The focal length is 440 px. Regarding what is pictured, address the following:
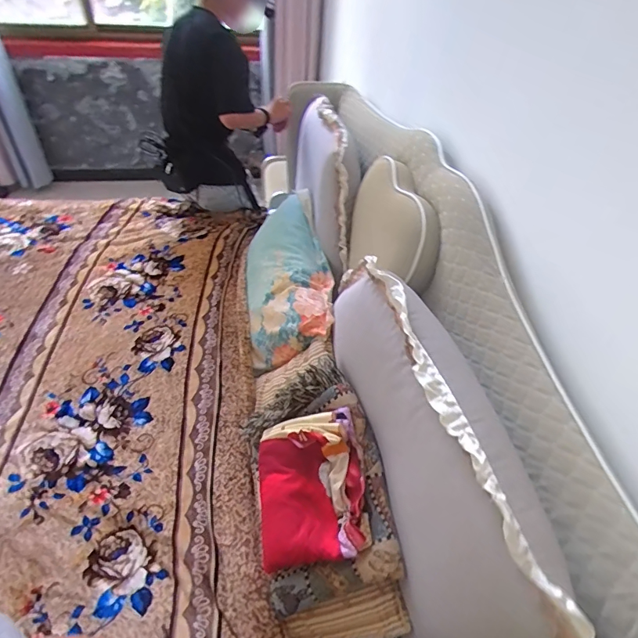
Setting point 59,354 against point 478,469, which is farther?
point 59,354

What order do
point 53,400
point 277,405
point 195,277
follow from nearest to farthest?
point 277,405 → point 53,400 → point 195,277

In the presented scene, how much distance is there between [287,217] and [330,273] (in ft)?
1.010

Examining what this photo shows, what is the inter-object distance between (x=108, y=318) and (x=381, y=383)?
0.955 metres

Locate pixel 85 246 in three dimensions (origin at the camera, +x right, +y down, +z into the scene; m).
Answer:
(-0.899, -0.281, 1.691)

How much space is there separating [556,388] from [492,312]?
183 mm

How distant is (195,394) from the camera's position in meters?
1.224

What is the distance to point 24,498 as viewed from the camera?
98.5cm

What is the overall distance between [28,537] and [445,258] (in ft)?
3.554

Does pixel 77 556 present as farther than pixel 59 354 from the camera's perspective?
No

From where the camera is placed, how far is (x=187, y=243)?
5.669ft

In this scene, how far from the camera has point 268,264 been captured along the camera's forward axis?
1410mm

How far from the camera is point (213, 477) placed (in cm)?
105.3

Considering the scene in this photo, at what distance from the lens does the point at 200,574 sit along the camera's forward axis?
3.017 feet

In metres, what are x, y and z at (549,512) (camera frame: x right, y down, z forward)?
(0.352, 0.294, 0.666)

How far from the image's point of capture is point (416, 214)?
3.420ft

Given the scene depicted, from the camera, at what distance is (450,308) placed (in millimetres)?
954

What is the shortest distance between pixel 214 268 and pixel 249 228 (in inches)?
11.86

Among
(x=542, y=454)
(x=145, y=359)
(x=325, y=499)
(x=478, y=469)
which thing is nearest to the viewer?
(x=478, y=469)

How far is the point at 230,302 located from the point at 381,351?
741 millimetres

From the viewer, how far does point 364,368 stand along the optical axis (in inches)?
37.59

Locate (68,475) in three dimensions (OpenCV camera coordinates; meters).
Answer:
(-0.586, 0.366, 1.027)

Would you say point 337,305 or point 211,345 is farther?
point 211,345
